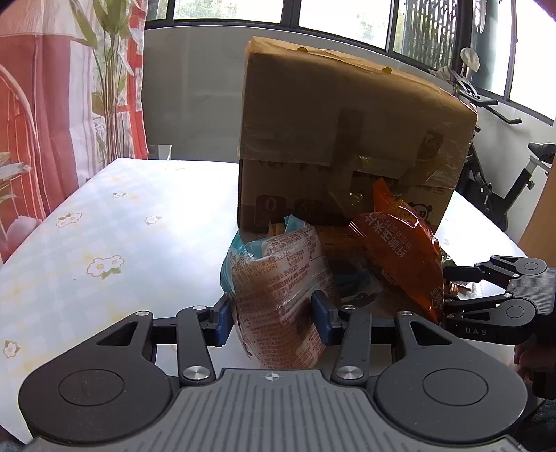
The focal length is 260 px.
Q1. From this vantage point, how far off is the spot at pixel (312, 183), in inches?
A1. roughly 11.5 in

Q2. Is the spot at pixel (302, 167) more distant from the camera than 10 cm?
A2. yes

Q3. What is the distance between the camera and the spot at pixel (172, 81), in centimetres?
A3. roughly 120.2 cm

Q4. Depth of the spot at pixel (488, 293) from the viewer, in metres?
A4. roughly 0.265 m

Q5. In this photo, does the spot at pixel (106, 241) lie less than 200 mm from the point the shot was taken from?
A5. no

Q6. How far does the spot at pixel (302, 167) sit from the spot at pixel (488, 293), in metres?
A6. roughly 0.312 m

